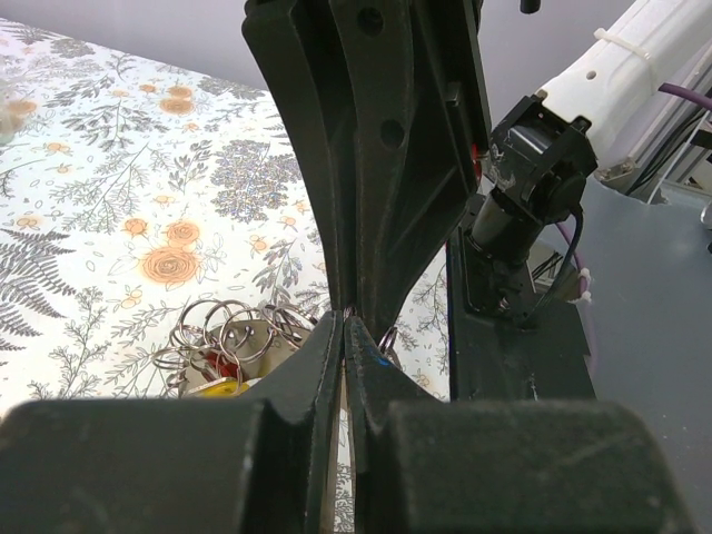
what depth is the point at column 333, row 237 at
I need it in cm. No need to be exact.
16 centimetres
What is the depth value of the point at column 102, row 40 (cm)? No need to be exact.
63 centimetres
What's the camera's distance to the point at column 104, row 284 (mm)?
323 millimetres
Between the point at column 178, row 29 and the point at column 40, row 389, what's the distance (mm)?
547 millimetres
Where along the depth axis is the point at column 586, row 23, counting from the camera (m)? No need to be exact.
0.56 metres
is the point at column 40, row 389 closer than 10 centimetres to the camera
nope
